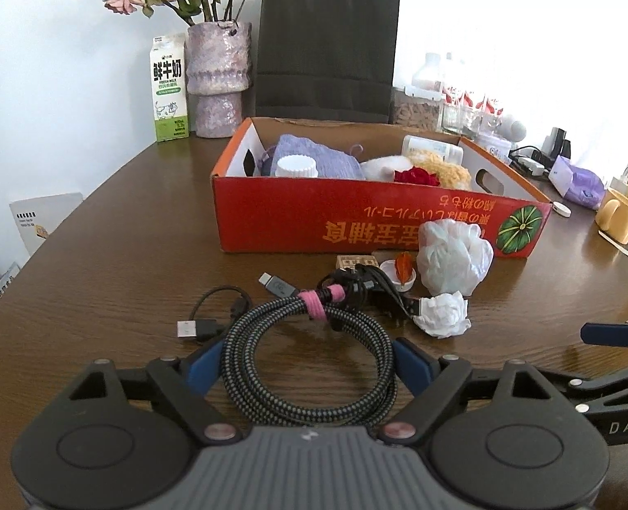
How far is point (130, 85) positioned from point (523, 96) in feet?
3.253

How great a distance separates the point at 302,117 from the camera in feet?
1.786

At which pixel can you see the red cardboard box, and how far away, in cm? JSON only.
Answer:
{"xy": [354, 221], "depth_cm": 24.4}

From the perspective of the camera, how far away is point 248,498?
0.124 ft

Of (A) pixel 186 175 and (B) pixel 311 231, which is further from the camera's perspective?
(A) pixel 186 175

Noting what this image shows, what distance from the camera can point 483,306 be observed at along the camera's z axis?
0.222m

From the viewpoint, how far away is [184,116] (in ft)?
1.795

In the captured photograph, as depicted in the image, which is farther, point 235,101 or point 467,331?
point 235,101

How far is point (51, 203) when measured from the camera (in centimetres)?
71.8

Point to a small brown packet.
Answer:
(356, 261)

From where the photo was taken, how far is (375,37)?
0.447 meters

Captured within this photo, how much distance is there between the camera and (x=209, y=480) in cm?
4.1

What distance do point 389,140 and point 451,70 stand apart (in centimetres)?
34.0

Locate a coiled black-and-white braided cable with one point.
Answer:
(313, 414)

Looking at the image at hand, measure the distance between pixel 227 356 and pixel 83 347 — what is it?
5.17 inches

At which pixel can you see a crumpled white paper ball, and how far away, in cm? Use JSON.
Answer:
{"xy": [443, 315], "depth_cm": 19.0}

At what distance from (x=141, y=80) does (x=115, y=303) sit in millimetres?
633

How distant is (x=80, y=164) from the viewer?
0.665m

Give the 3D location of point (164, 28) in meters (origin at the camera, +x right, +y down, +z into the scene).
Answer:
(-0.335, -0.520, 0.490)

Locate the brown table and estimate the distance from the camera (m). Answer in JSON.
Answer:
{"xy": [129, 259], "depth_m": 0.248}

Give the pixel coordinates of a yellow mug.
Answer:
(617, 213)

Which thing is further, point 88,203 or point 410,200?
point 88,203

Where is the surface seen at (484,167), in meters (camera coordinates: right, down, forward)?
(0.235, -0.122, 0.365)
